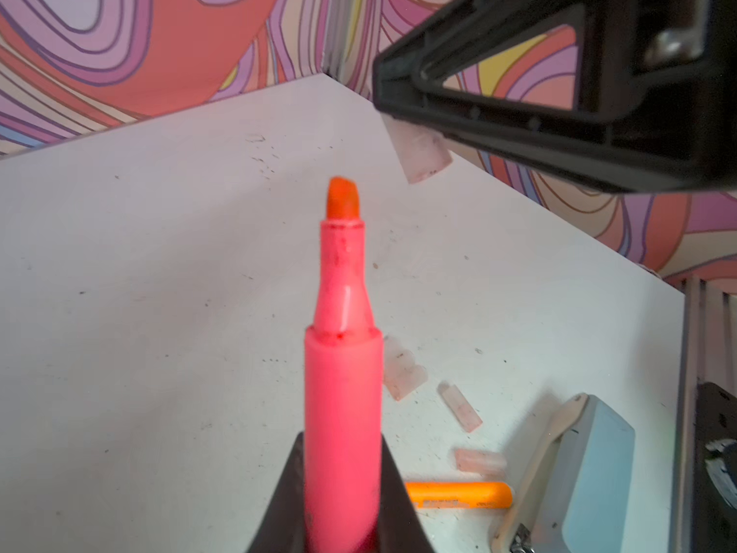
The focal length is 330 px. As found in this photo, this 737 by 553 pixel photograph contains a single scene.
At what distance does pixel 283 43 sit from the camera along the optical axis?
593mm

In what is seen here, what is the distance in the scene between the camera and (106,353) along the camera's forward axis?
9.76 inches

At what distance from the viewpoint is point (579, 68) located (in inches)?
4.11

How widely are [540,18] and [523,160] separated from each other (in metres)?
0.04

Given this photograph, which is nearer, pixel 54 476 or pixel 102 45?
pixel 54 476

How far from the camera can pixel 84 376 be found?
0.23 metres

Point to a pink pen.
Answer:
(344, 385)

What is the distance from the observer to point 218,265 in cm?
32.6

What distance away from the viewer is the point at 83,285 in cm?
27.4

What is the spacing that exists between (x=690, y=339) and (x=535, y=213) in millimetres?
232

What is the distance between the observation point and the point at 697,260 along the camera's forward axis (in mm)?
530

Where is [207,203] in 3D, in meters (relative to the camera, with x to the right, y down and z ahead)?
(-0.194, -0.082, 0.373)

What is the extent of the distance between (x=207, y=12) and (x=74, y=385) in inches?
19.90

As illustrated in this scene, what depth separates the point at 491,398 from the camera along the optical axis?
0.32m

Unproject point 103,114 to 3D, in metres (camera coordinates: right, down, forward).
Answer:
(-0.375, -0.213, 0.419)

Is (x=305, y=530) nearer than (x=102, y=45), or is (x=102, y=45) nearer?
(x=305, y=530)

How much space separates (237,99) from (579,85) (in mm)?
560

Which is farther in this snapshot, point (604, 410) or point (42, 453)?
point (604, 410)
